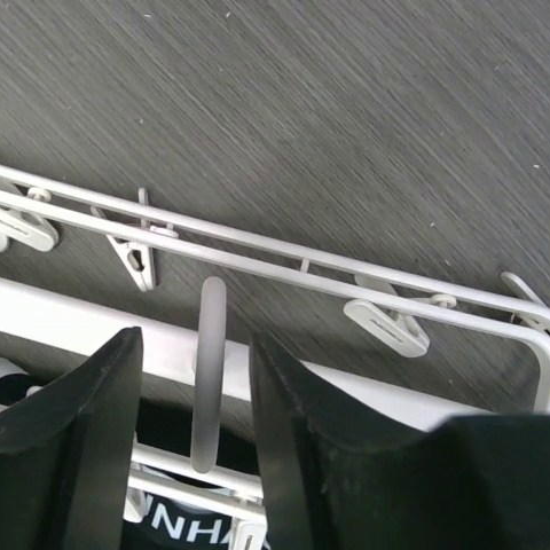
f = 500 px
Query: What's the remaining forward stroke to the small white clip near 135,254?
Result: 10 cm
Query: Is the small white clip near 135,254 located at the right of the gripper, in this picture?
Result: no
